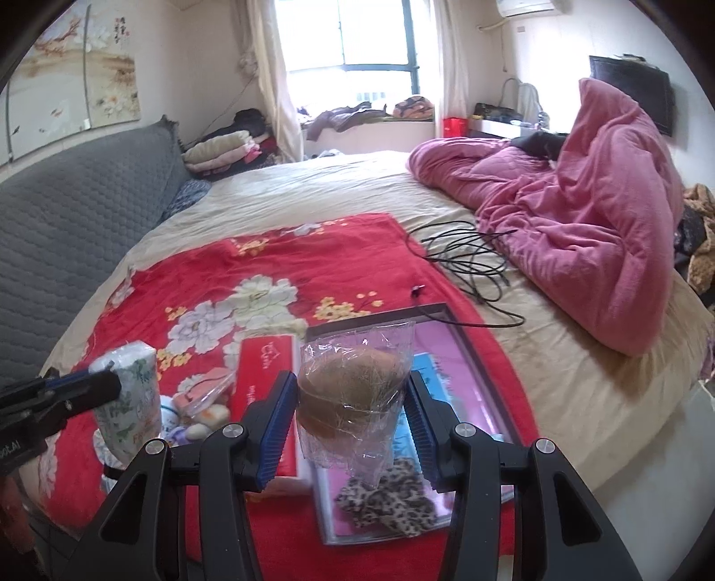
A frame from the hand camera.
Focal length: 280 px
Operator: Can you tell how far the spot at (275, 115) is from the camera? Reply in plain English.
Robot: Estimated at 2014 millimeters.
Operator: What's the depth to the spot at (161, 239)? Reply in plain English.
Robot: About 893 millimeters from the camera.
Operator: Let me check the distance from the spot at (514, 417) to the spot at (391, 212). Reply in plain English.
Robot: Just about 689 millimeters.
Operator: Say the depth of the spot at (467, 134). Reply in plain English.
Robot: 2449 millimeters, roughly.
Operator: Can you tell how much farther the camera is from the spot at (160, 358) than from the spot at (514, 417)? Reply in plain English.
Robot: Looks like 146 millimeters.
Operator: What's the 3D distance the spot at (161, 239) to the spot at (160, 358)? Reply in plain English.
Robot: Estimated: 717 millimeters.
